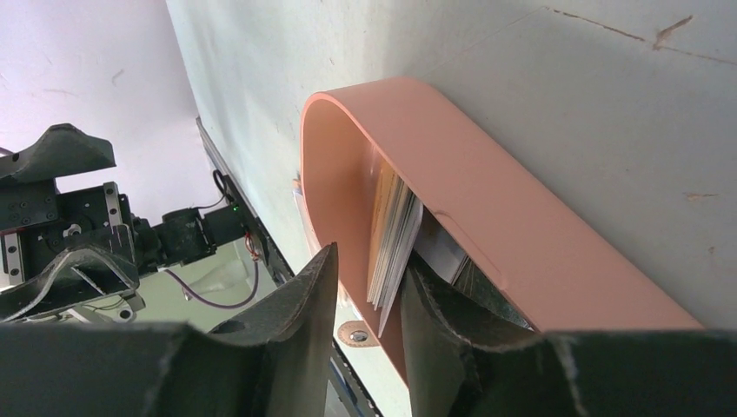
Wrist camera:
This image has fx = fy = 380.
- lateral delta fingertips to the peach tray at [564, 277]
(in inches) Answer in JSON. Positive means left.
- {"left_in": -1.9}
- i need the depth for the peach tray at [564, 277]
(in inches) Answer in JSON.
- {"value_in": 3.6}
